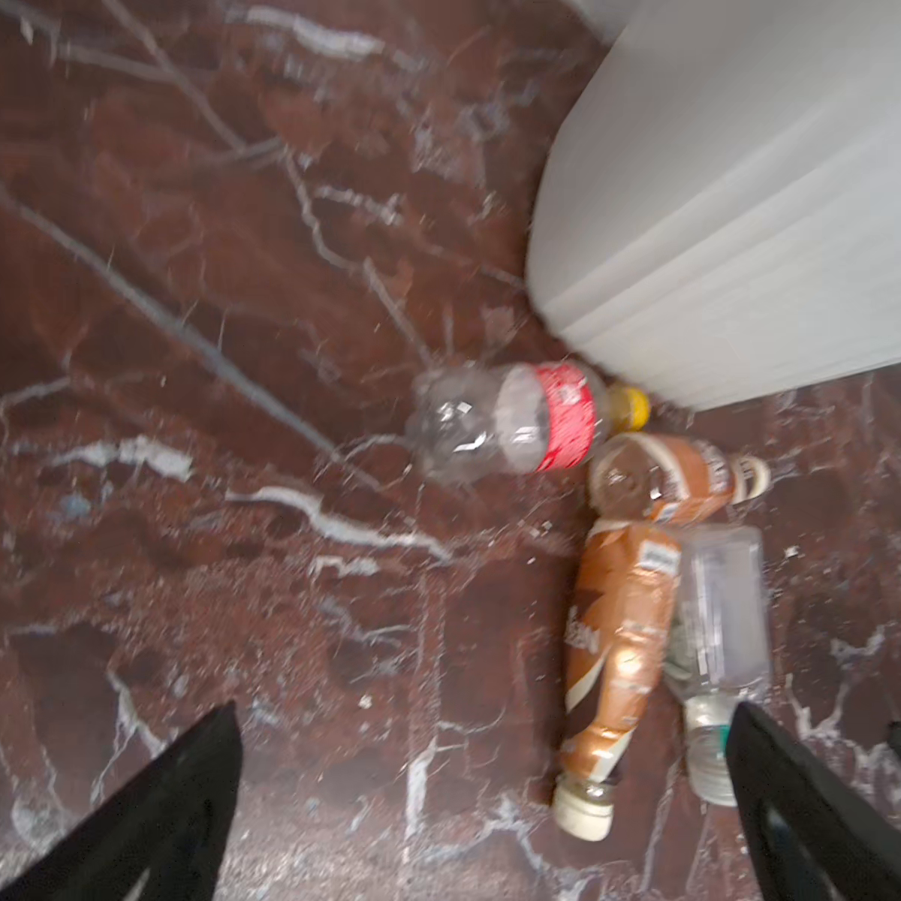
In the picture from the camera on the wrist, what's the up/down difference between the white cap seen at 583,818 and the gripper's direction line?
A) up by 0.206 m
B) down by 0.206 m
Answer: B) down by 0.206 m
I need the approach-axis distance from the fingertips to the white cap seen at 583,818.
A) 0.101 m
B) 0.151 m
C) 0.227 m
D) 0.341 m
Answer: A) 0.101 m
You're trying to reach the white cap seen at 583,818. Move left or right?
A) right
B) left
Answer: A) right
